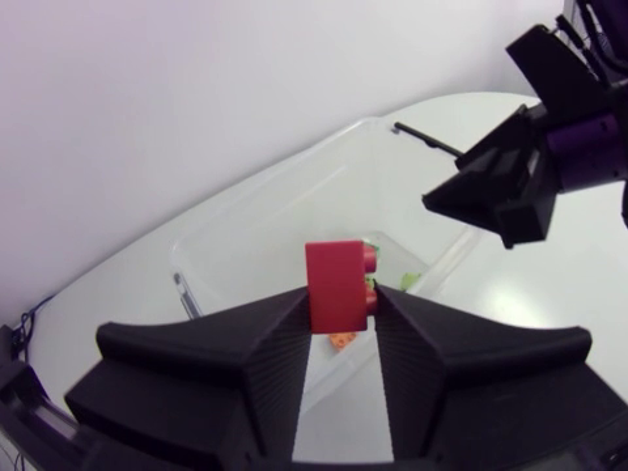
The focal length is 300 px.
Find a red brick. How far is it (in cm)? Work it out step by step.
Pixel: (336, 287)
Edge pixels: (340, 241), (343, 334)
Span in pixels = √((343 − 340)² + (334 − 241)²) = 93 px
Real span ≈ 3.3 cm
Distance from the camera = focal length × real span / span in pixels = 300 × 3.3 / 93 = 10.6 cm
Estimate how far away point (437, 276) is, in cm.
20.1
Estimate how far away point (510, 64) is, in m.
0.83
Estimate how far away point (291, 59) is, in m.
0.47
